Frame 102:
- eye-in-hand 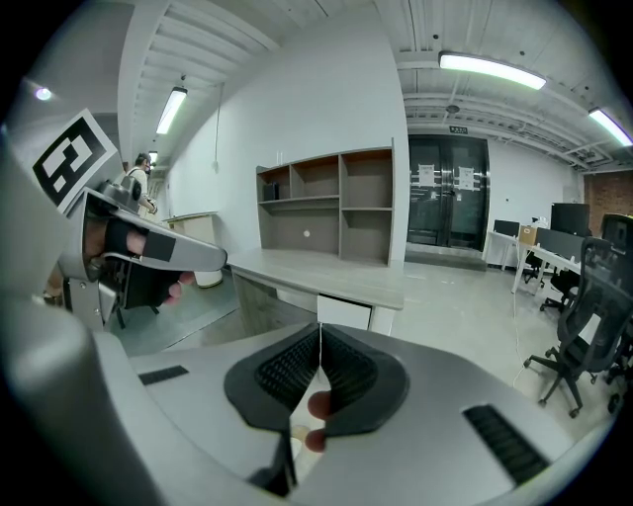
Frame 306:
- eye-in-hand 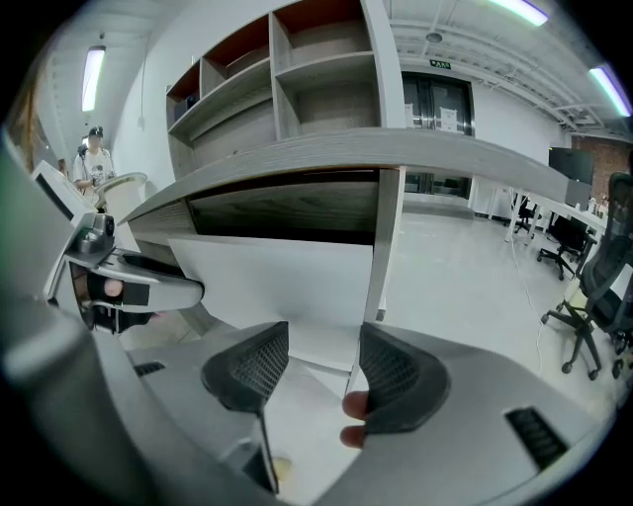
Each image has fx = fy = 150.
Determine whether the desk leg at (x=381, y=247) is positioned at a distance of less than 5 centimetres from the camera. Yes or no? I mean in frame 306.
No
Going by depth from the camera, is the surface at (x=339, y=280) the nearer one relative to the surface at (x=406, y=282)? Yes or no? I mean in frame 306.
Yes
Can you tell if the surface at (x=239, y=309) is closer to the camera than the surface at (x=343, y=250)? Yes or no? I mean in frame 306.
No
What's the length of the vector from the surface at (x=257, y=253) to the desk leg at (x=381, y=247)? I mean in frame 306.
~8.3 centimetres
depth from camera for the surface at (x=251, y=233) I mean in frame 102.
~132.9 centimetres
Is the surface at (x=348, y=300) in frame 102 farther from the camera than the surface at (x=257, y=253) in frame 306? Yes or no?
Yes
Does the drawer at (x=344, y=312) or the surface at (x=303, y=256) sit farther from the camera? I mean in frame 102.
The surface at (x=303, y=256)
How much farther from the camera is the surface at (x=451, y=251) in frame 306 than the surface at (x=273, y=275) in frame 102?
60.0 centimetres
